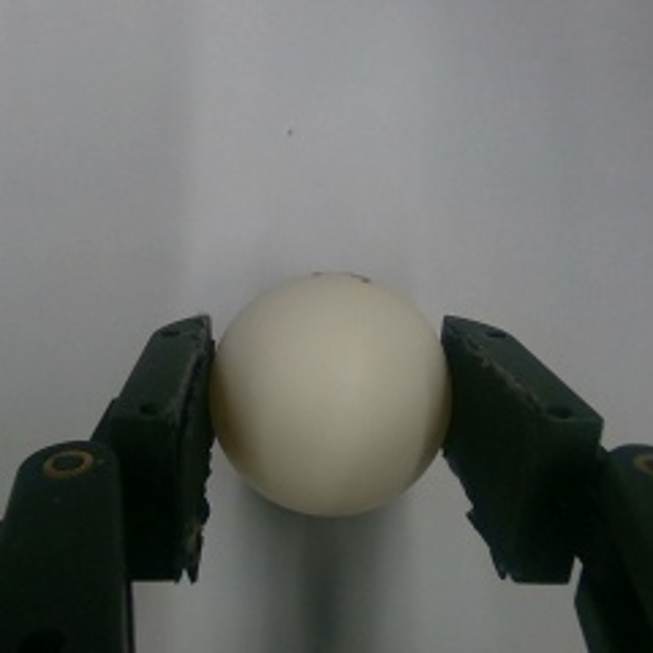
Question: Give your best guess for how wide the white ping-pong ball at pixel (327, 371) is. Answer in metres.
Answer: 0.033 metres

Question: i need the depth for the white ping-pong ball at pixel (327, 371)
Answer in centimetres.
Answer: 7.3 centimetres

